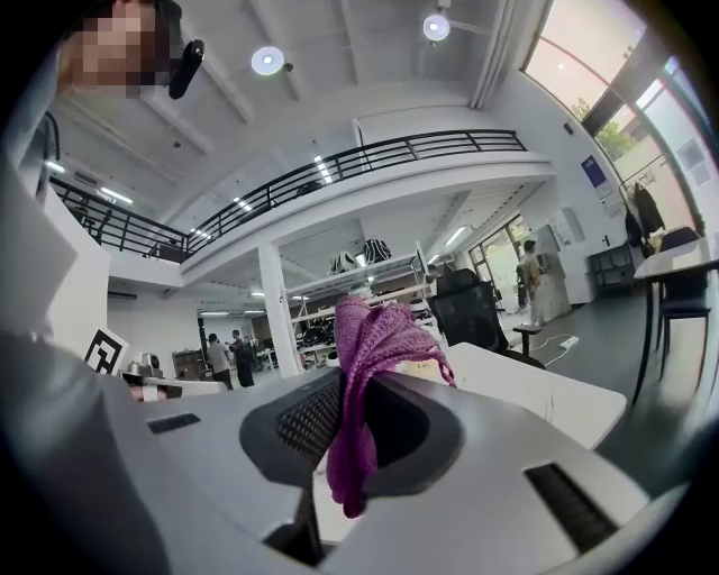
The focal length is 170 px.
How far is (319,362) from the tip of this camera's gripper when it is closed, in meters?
2.859

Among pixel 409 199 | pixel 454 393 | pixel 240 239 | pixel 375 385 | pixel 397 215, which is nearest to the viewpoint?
pixel 454 393

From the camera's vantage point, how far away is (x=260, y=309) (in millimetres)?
4526

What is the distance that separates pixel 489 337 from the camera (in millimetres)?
1057

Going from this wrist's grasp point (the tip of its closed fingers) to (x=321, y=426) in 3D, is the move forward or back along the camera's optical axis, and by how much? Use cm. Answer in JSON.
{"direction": "back", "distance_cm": 3.3}

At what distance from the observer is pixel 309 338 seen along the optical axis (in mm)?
2244

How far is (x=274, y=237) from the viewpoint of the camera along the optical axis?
2.335m

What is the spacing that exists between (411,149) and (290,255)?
310.1 cm

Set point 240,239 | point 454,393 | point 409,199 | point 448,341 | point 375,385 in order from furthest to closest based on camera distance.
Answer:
1. point 240,239
2. point 409,199
3. point 448,341
4. point 375,385
5. point 454,393

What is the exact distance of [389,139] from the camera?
240.7 centimetres

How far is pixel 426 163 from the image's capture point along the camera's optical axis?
1.999 meters

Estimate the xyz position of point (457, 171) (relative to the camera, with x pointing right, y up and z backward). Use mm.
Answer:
(1468, 1646, -1982)

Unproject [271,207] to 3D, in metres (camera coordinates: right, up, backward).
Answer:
(-1.490, 1.358, -2.651)

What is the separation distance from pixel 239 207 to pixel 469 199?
14.437ft

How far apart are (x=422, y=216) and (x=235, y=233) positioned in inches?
136.21

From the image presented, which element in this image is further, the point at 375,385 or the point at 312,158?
the point at 312,158

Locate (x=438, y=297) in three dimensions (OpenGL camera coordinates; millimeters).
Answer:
(656, -99, -1278)

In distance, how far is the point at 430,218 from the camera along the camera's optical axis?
3324 millimetres

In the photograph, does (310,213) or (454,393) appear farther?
(310,213)

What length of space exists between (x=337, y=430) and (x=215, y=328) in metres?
5.512

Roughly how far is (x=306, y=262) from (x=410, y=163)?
3.141 metres

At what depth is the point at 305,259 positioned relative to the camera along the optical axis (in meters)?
3.972

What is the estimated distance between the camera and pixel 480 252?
438.9cm

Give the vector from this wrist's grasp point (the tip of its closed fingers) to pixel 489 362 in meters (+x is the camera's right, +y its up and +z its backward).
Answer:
(0.436, -0.198, -0.334)

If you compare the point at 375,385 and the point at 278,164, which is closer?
the point at 375,385

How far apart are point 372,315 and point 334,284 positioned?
2.580m

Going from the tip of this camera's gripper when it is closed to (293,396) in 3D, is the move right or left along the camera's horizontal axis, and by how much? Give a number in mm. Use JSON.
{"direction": "left", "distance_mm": 20}
